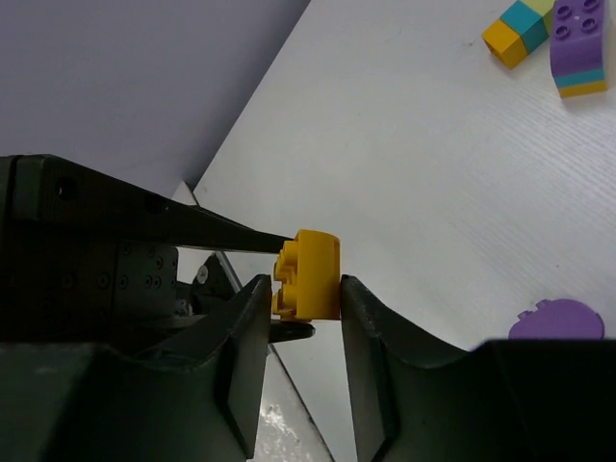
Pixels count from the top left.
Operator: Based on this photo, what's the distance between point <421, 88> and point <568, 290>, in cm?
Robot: 25cm.
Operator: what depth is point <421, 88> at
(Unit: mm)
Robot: 415mm.
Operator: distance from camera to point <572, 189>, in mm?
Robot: 304mm.
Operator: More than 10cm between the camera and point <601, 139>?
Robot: Yes.
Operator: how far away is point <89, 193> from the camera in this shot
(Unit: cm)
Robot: 13cm.
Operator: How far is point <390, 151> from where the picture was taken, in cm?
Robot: 43cm.
